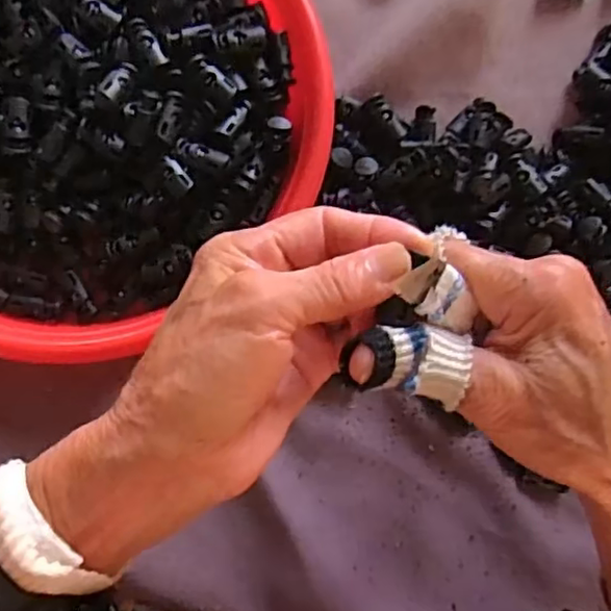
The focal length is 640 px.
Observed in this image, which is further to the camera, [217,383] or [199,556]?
[199,556]

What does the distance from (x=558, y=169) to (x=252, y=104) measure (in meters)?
0.17

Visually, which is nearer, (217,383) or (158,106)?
(217,383)

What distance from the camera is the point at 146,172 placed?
322mm

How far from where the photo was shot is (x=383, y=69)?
0.35 meters

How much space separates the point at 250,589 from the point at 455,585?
0.358 feet

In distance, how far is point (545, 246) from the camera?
0.34 m

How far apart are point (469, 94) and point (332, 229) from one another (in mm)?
180

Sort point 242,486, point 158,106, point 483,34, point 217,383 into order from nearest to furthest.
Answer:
1. point 217,383
2. point 242,486
3. point 158,106
4. point 483,34

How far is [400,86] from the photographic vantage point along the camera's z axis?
0.36 m

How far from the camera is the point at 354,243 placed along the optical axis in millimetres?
233

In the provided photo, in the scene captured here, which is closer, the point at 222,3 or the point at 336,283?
the point at 336,283

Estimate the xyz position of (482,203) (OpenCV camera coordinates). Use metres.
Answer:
(0.093, -0.054, 0.342)

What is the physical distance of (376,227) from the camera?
230 millimetres

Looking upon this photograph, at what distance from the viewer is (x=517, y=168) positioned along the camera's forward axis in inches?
13.47

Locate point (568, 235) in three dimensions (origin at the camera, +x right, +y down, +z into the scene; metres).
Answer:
(0.138, -0.036, 0.341)

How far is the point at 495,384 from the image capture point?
21.2 cm

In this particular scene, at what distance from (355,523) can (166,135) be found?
0.724 ft

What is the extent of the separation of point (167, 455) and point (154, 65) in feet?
0.69

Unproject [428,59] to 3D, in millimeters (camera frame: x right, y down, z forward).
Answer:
(68, -136, 358)

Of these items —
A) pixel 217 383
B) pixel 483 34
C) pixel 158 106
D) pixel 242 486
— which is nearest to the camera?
pixel 217 383

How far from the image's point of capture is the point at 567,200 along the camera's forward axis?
1.150 ft

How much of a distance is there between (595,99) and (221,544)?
0.32 meters
